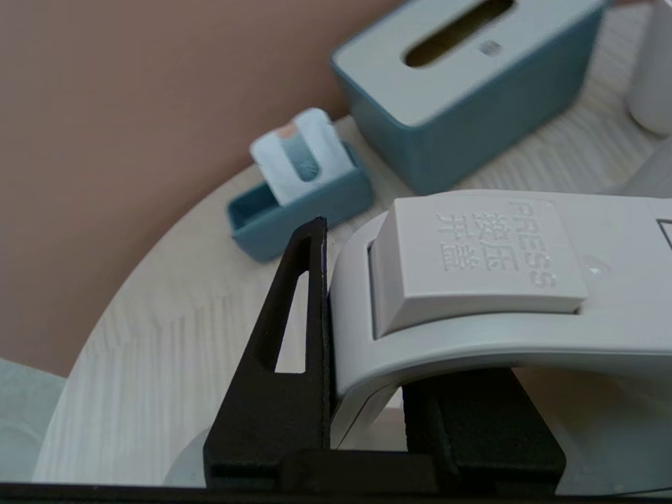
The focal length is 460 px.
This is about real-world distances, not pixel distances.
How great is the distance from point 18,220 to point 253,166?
23.6 cm

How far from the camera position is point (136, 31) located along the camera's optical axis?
0.34 meters

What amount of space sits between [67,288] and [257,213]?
28.3 cm

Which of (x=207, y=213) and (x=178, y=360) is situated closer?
(x=178, y=360)

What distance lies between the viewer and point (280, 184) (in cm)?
40.2

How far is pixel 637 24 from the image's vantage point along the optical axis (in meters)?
0.43

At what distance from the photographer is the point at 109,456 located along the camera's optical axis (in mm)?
359

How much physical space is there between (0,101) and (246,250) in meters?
0.22

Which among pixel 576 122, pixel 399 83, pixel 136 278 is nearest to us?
pixel 399 83

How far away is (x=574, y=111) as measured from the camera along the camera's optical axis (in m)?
0.41

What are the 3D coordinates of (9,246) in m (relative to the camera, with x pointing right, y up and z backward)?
(-0.335, 0.006, -0.455)

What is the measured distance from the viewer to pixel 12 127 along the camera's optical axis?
0.36m

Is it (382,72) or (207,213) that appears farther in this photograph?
(207,213)

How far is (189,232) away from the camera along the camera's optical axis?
46.8 centimetres

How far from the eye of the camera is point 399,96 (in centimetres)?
34.7

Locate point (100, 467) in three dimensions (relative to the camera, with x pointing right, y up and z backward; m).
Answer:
(-0.189, -0.173, -0.356)

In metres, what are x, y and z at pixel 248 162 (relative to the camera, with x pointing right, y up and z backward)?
(-0.093, 0.095, -0.484)

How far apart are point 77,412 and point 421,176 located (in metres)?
0.36

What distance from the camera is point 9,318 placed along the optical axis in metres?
0.54

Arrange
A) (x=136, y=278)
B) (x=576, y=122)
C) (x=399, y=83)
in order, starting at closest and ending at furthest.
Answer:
(x=399, y=83) < (x=576, y=122) < (x=136, y=278)

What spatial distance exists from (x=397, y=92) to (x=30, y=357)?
0.60 metres

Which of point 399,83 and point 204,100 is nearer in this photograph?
point 399,83

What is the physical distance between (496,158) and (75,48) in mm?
351
